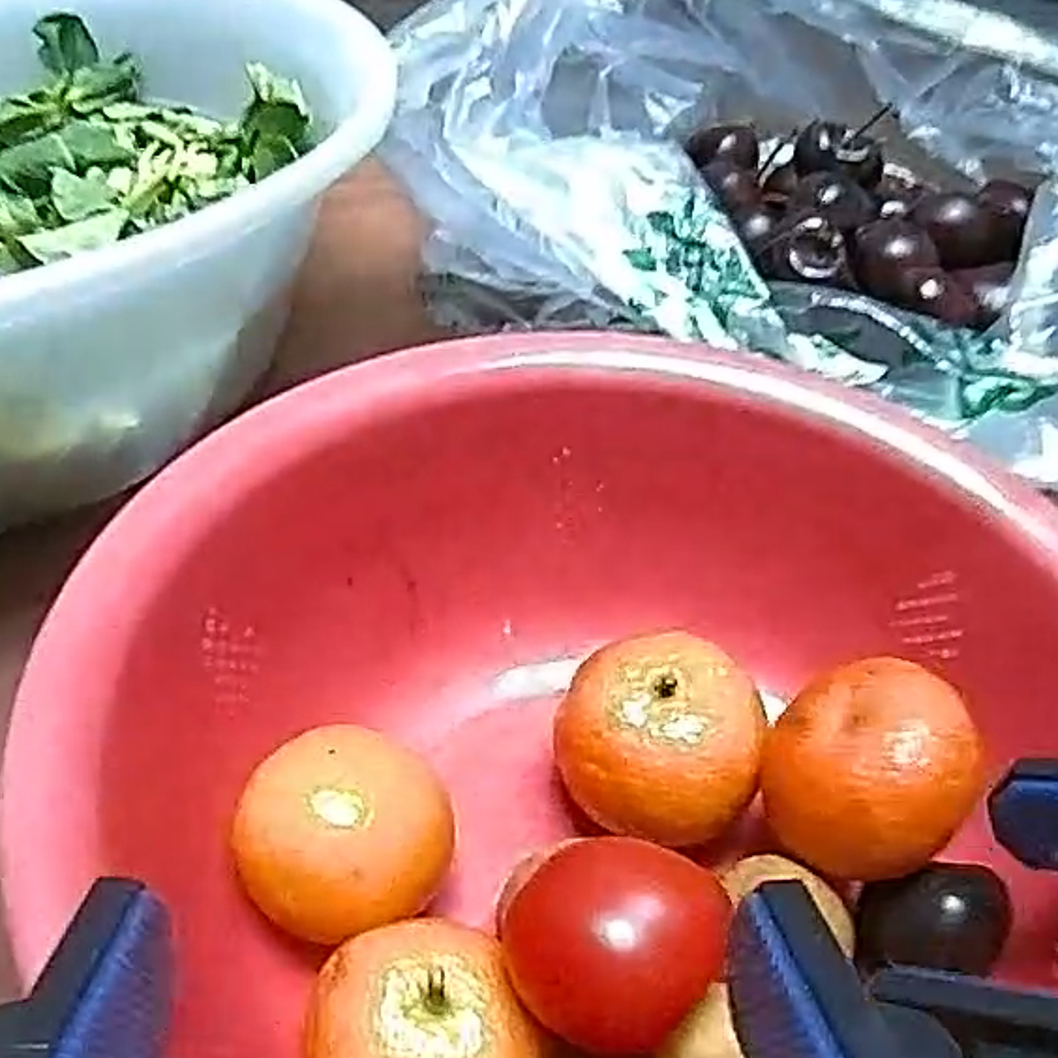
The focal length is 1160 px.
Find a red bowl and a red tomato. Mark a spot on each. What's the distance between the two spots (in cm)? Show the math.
Red bowl: at (404, 546), depth ≈ 22.3 cm
Red tomato: at (612, 927), depth ≈ 15.2 cm
Gap across the image ≈ 6.3 cm
Depth gap = 22.3 − 15.2 = 7.1 cm
Total distance = √(gap across the image² + depth gap²) = √(6.3² + 7.1²) = 9.5 cm
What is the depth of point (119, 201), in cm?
26.6
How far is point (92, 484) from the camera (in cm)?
25.2
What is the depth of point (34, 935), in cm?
13.4
